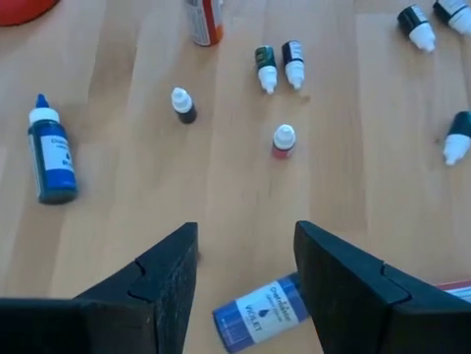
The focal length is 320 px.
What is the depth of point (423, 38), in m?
0.299
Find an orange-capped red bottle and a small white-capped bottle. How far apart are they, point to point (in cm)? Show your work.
Orange-capped red bottle: pixel (212, 29), depth ≈ 32.6 cm
Small white-capped bottle: pixel (415, 28), depth ≈ 30.1 cm
Difference across the image ≈ 19.5 cm
Depth difference = 32.6 - 30.1 = 2.5 cm
Straight-line distance = √(difference across the image² + depth difference²) = √(19.5² + 2.5²) = 19.7 cm
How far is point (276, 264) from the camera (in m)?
0.274
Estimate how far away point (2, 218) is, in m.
0.321
